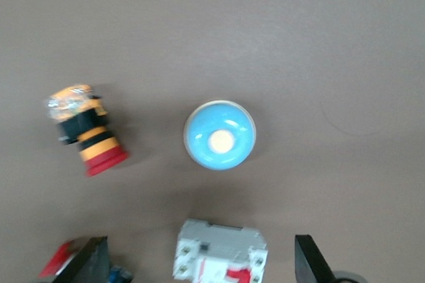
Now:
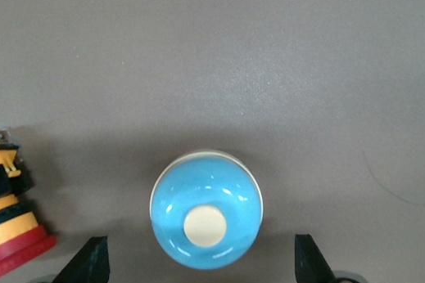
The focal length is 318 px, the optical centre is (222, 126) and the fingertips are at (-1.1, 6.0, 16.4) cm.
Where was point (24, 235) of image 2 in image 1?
[110, 150]
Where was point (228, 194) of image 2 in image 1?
[234, 124]
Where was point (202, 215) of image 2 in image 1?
[218, 136]
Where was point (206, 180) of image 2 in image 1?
[220, 116]
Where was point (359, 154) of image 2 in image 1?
[317, 103]
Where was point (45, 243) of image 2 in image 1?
[122, 155]
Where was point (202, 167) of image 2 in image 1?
[217, 109]
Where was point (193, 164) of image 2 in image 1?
[212, 108]
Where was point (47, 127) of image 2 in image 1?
[118, 84]
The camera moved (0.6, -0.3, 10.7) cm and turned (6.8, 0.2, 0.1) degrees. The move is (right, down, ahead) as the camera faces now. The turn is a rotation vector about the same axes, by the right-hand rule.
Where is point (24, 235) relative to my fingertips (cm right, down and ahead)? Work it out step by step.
In image 1: (110, 150)
Lens distortion: small
Without the rotation = (110, 150) rotated by (-6.8, -0.2, -0.1) degrees = (107, 189)
Shift in x = 107 - 24 = 83 px
Pixels from centre = 107 - 222 = -115 px
Depth = (focal length · move right - pixels from centre · move ahead) / shift = (318 · 0.6 - (-115) · 10.7) / 83 = (190.8 - (-1230.5)) / 83 = 1421.3 / 83 = 17.1 cm
Right of the camera = (x - centre x) · depth / focal length = (24 - 222) · 17.1 / 318 = -10.6 cm
Down from the camera = (y - centre y) · depth / focal length = (235 - 126) · 17.1 / 318 = 5.9 cm
Offset = (right, down, depth) - fingertips = (-10.6, 5.9, 17.1) - (-1.1, 6.0, 16.4) = (-9.5, -0.1, 0.7) cm
If I closed now, would that point be between the fingertips? no
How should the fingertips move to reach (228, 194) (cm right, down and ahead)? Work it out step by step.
In image 1: (234, 124)
Lens distortion: small
Without the rotation = (234, 124) rotated by (-6.8, -0.2, -0.1) degrees = (233, 162)
Shift in y = 162 - 194 = -32 px
Pixels from centre = 162 - 126 = 36 px
Depth = (focal length · move down - pixels from centre · move ahead) / shift = (318 · (-0.3) - 36 · 10.7) / (-32) = (-95.4 - 385.2) / (-32) = -480.6 / (-32) = 15.0 cm
Right of the camera = (x - centre x) · depth / focal length = (228 - 222) · 15.0 / 318 = 0.3 cm
Down from the camera = (y - centre y) · depth / focal length = (194 - 126) · 15.0 / 318 = 3.2 cm
Offset = (right, down, depth) - fingertips = (0.3, 3.2, 15.0) - (-1.1, 6.0, 16.4) = (1.4, -2.8, -1.4) cm
If I closed now, would that point be between the fingertips? no
